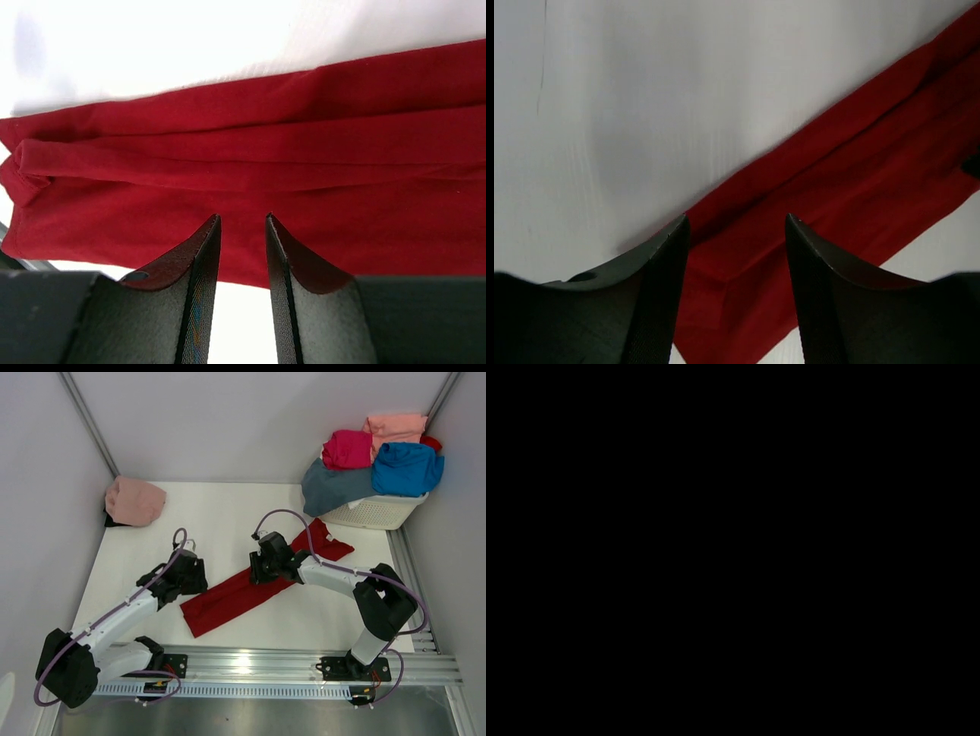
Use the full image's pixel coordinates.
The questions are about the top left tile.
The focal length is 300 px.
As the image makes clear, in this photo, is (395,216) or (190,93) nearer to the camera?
(395,216)

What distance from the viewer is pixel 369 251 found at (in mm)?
186

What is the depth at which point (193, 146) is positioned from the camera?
8.14 inches

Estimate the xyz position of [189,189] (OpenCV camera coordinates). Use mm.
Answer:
(-41, 6, 226)

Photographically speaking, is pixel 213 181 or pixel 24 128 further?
pixel 24 128

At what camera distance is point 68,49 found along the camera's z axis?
23.9 cm

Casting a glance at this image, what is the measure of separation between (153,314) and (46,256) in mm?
284

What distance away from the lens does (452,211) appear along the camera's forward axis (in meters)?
0.164

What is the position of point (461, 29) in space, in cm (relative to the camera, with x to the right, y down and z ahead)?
(10.7, -7.4, 14.4)

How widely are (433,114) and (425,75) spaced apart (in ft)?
0.067

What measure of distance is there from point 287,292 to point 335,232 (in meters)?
0.134

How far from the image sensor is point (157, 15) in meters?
0.203

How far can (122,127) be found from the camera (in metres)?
0.229

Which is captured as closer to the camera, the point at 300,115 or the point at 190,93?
the point at 300,115

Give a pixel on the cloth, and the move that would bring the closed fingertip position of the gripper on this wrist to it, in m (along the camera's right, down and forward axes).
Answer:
(303, 151), offset (0.038, -0.035, 0.032)

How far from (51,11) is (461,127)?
11.67 inches

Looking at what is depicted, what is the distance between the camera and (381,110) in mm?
162

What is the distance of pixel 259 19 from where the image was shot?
0.179 metres
